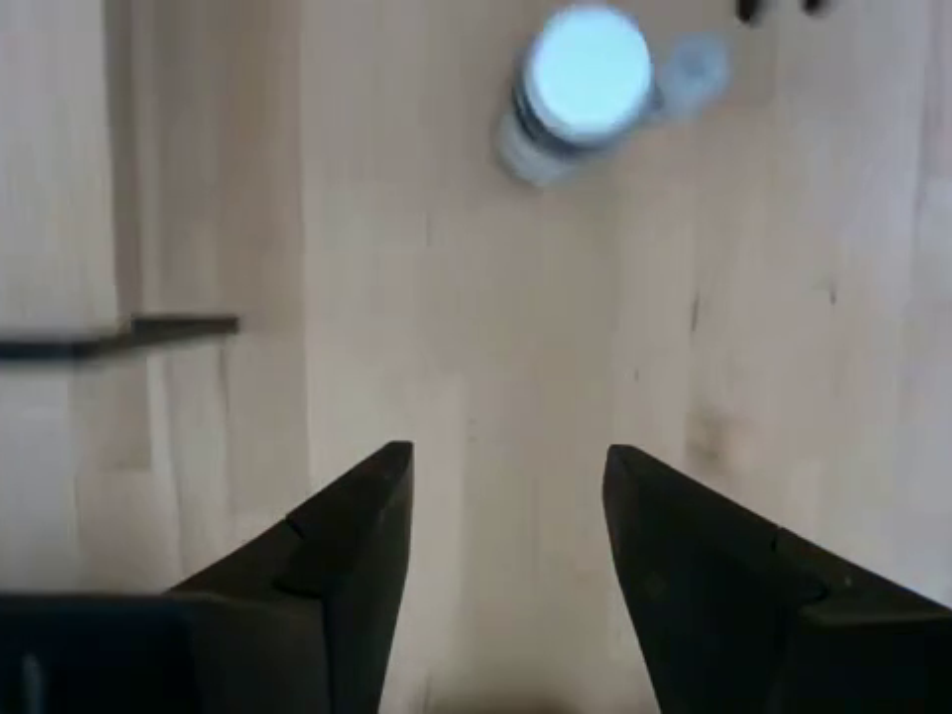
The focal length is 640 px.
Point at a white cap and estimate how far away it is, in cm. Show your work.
Position in the image: (588, 72)
Opposite edges: (529, 102), (644, 44)
Apparent size = √((644 - 529)² + (102 - 44)²) = 129 px
Physical size ≈ 5.2 cm
Distance = focal length × physical size / apparent size = 640 × 5.2 / 129 = 25.8 cm
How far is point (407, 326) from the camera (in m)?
0.387
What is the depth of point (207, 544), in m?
0.388
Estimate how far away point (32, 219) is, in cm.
23.2
